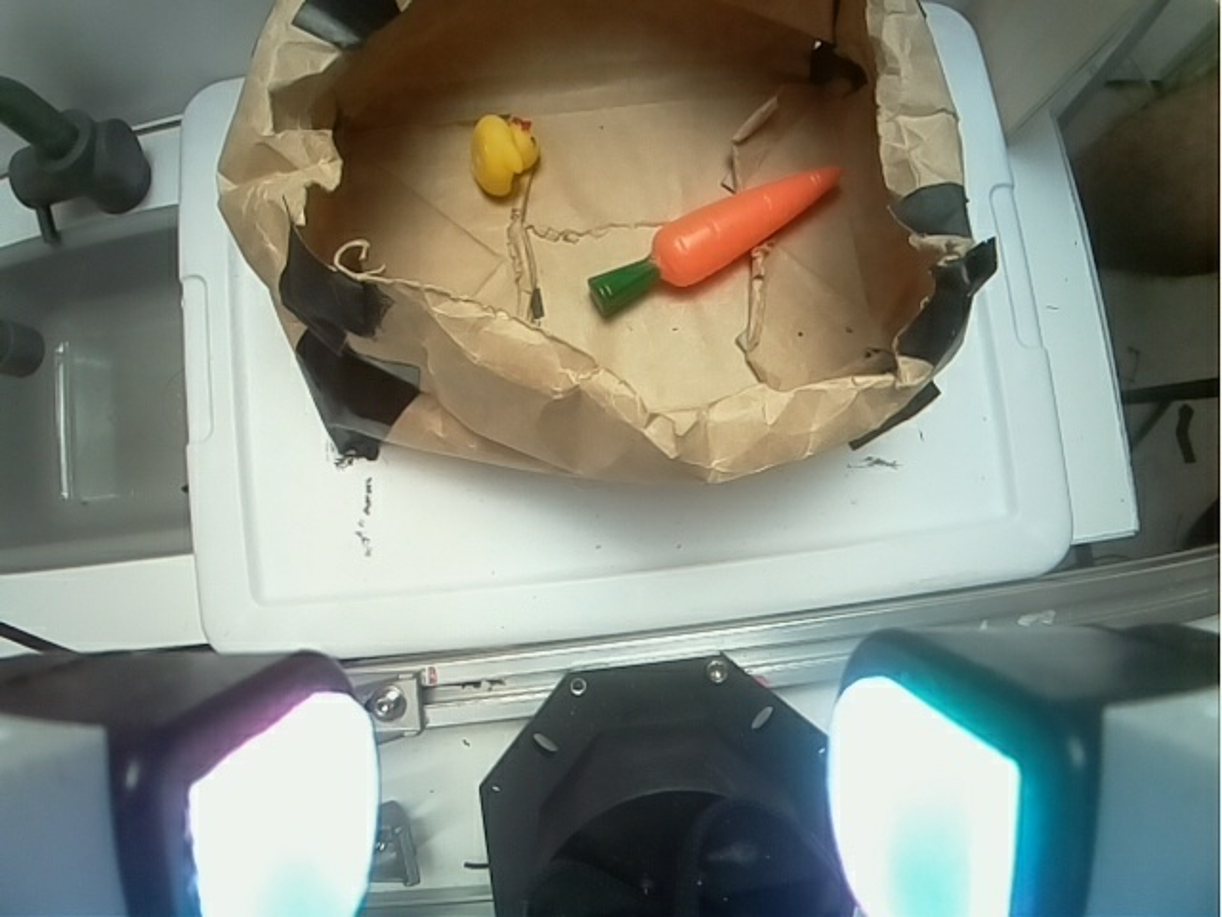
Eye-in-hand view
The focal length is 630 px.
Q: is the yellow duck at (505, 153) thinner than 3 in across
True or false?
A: True
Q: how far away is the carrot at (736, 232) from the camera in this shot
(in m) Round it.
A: Somewhere near 0.28 m.
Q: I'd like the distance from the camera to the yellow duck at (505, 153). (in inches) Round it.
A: Looks like 11 in.
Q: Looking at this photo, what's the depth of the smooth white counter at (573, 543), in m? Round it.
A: Somewhere near 0.28 m.
